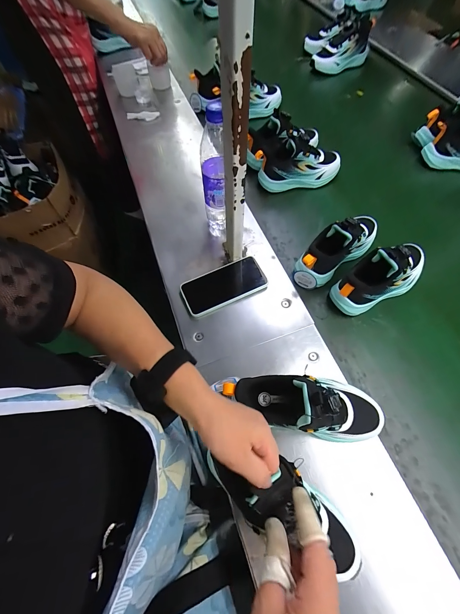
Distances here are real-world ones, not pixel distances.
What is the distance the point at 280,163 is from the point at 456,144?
1.424 ft

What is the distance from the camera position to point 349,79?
35.80 inches

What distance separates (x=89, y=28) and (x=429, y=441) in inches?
59.10

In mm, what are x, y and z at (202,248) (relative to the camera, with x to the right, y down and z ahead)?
(-59, -126, 558)

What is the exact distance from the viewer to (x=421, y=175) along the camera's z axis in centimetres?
68.3

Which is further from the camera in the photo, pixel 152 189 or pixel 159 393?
pixel 152 189

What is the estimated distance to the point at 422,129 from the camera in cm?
67.2

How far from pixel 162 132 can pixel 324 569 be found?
3.087 ft

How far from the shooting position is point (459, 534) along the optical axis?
0.35 m

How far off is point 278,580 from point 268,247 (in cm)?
48.9

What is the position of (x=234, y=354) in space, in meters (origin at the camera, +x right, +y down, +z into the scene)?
(0.008, 0.084, 0.455)

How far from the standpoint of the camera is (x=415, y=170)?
0.69 m

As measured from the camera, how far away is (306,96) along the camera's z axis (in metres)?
0.87

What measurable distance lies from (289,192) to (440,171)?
0.40m

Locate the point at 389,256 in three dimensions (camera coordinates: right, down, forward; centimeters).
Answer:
(25.6, -8.1, 41.4)

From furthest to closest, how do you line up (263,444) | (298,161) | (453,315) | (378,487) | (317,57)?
(317,57) > (298,161) > (453,315) > (378,487) > (263,444)

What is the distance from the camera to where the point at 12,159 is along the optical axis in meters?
0.89

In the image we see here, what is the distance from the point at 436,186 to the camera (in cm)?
69.8

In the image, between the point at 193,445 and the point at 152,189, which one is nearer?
the point at 193,445

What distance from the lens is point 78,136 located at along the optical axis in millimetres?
1083

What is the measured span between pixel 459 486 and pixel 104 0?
1.34m

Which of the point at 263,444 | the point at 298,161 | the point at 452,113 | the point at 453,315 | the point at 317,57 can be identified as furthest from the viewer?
the point at 317,57

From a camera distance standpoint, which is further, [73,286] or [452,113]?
[452,113]
